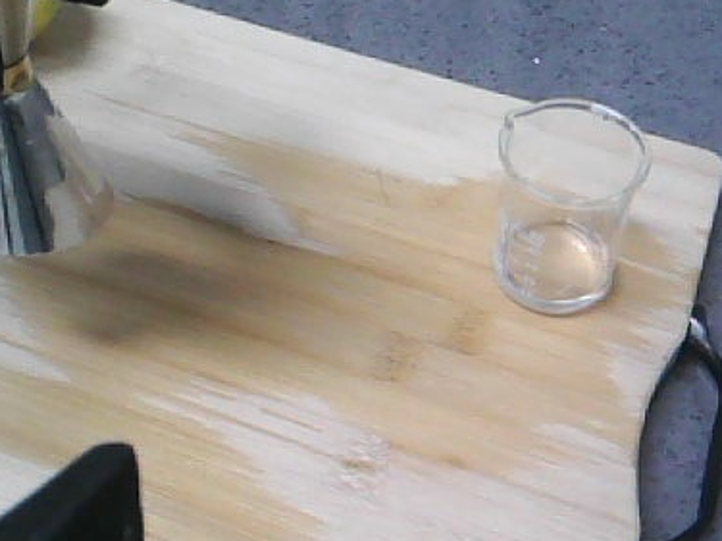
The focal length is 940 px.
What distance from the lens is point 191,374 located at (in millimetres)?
313

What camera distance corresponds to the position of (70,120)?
1.282 ft

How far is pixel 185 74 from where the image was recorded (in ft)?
1.35

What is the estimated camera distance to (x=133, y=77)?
0.41 m

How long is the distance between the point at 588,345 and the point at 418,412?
6.4cm

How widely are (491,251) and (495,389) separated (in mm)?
61

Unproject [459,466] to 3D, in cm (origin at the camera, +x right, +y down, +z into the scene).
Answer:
(3.0, 6.0, 28.9)

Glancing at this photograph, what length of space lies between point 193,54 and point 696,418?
10.18 inches

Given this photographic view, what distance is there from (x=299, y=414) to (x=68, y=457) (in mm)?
68

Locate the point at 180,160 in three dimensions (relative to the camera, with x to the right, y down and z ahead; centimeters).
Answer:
(-7.0, -4.3, 37.8)

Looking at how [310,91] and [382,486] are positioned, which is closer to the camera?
[382,486]

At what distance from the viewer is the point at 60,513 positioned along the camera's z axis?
0.10m

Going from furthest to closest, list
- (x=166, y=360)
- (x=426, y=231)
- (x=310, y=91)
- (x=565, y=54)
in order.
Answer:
(x=565, y=54), (x=310, y=91), (x=426, y=231), (x=166, y=360)

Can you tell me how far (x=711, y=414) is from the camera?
0.32m

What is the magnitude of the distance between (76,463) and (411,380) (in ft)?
0.67

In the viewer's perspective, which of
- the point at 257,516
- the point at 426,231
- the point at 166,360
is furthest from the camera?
the point at 426,231

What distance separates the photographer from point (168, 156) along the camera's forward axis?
1.242 ft

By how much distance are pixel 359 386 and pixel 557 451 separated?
67mm

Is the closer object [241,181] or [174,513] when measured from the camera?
[174,513]

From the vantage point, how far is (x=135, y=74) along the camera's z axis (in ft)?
1.35

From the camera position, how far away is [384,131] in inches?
15.32

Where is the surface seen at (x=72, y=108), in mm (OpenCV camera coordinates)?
(-115, -65, 395)

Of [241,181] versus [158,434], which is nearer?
[158,434]
